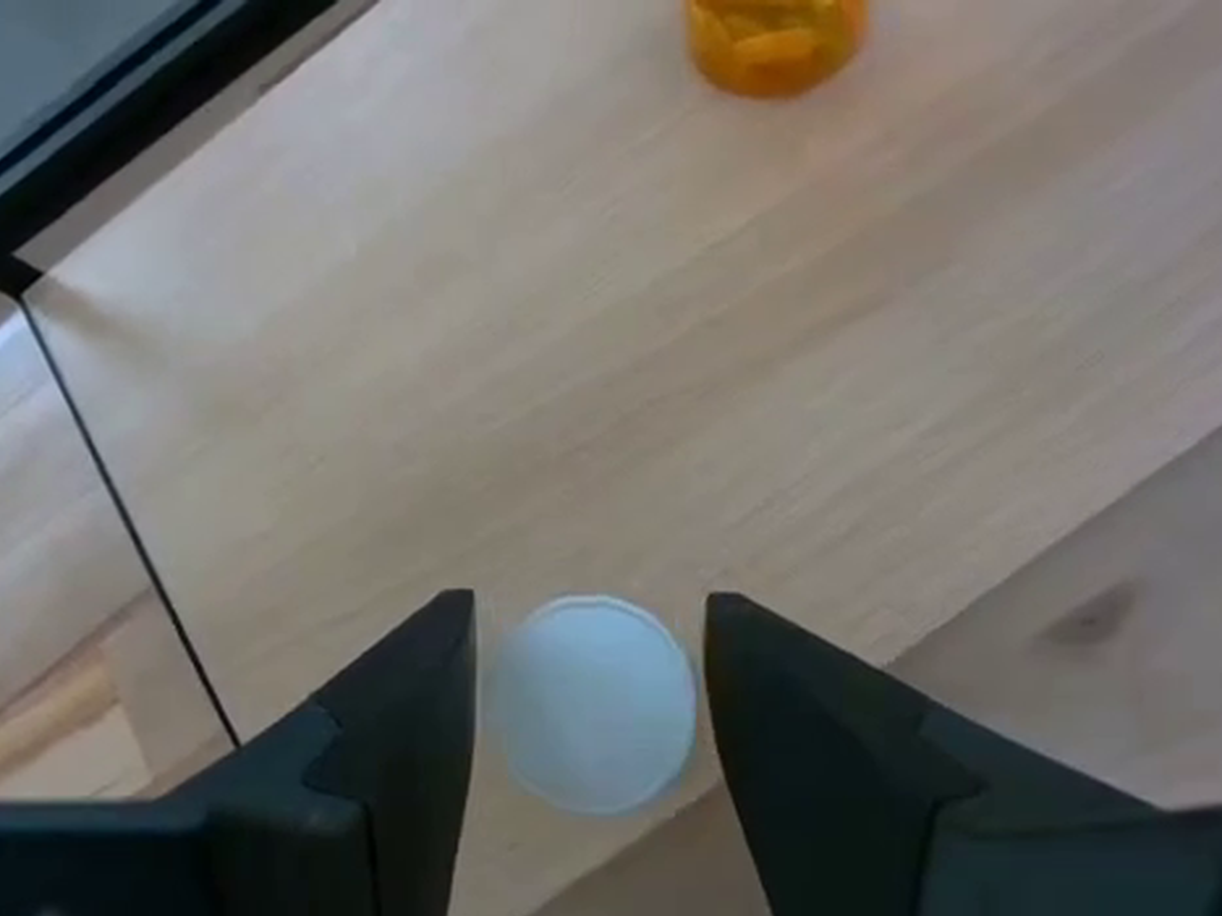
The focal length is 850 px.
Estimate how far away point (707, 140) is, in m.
0.182
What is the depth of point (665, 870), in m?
0.192
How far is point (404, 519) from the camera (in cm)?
17.9
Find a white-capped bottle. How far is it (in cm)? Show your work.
Position in the image: (590, 700)
Edges: (588, 595), (588, 815)
Apparent span = 815 − 595 = 220 px
Actual span ≈ 2.6 cm
Distance from the camera = focal length × actual span / apparent span = 850 × 2.6 / 220 = 10.0 cm
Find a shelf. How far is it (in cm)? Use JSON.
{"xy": [927, 393], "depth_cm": 15.9}
